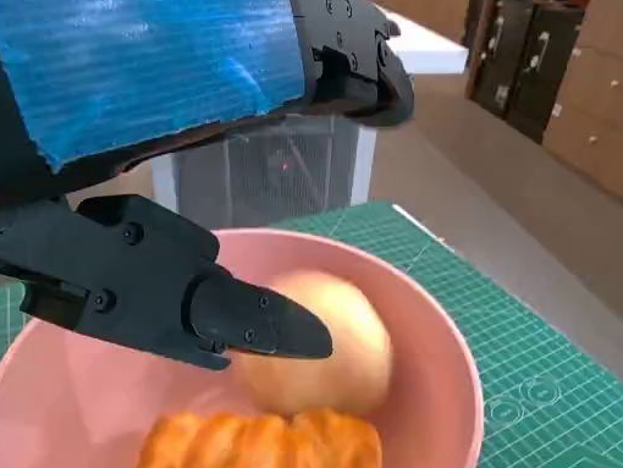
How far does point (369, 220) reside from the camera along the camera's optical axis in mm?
498

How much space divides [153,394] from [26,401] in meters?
0.07

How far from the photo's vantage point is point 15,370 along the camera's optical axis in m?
0.18

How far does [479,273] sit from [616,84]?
2030 mm

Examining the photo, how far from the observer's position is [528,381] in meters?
0.33

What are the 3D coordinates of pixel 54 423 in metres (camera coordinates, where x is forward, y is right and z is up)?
(0.188, -0.102, -0.075)

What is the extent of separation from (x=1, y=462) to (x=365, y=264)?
17.3cm

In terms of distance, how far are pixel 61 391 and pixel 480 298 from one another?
1.054 feet

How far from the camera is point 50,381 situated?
19.4cm

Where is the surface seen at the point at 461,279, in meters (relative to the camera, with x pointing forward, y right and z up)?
(0.425, 0.133, -0.040)

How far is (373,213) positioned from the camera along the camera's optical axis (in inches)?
20.15

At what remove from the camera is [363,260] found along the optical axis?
0.835 feet

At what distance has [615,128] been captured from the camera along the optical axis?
2.01 meters

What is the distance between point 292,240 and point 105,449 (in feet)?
0.45

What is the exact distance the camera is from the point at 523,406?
308mm

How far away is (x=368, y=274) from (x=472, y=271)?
0.711 ft

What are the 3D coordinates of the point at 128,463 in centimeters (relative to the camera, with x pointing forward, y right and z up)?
(20.8, -8.0, -10.1)

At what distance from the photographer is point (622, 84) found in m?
1.96
